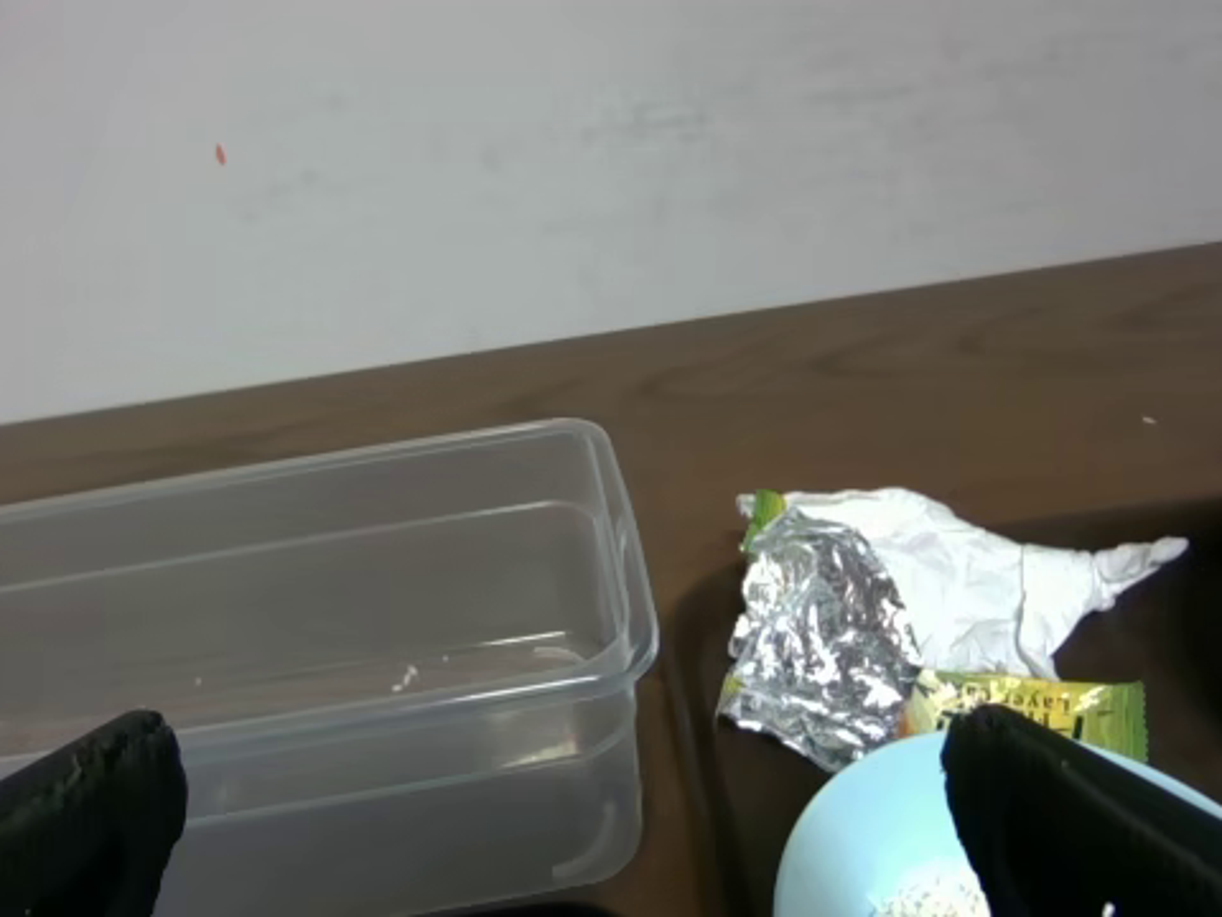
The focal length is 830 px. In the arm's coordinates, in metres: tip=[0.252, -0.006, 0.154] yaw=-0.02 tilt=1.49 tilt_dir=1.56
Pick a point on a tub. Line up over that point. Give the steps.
Tub: at (248, 635)
Spot straight below the gripper: below the image
Error right in the image ~ -0.149 m
Error up in the image ~ 0.192 m
Image right, in the arm's axes = (cos(yaw), sin(yaw)) = (cos(-0.02), sin(-0.02)) = (1.000, -0.020)
Image up, in the arm's axes = (-sin(yaw), cos(yaw)) = (0.020, 1.000)
Move = error right * image right + error up * image up = -0.149 * (1.000, -0.020) + 0.192 * (0.020, 1.000) = (-0.145, 0.195) m
New position = tip + move = (0.252, -0.006) + (-0.145, 0.195) = (0.107, 0.189) m
Distance to move = sqrt((-0.145)**2 + 0.195**2) = 0.243 m
Lined up before moving (within 0.02 m)? 0.243 >= 0.02, so no
